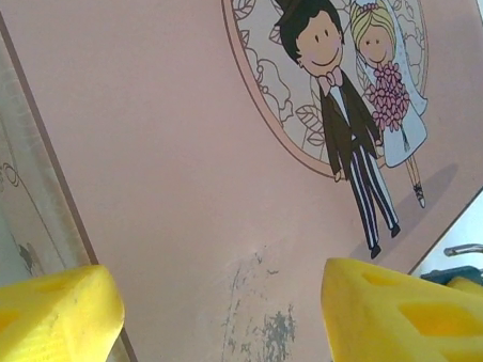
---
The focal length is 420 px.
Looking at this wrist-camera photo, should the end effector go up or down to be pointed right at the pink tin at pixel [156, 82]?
Up

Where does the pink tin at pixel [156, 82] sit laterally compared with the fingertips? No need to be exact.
1 cm to the left

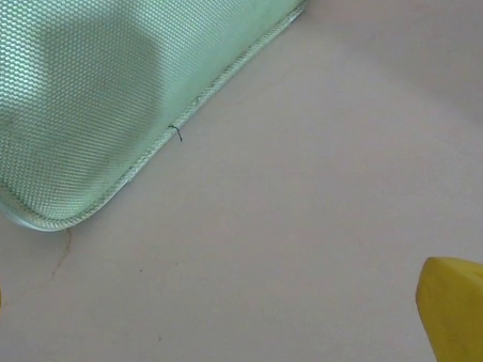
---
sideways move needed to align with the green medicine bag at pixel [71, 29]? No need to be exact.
5 cm to the left

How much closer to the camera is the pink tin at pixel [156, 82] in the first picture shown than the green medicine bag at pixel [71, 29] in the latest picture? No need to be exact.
5 cm

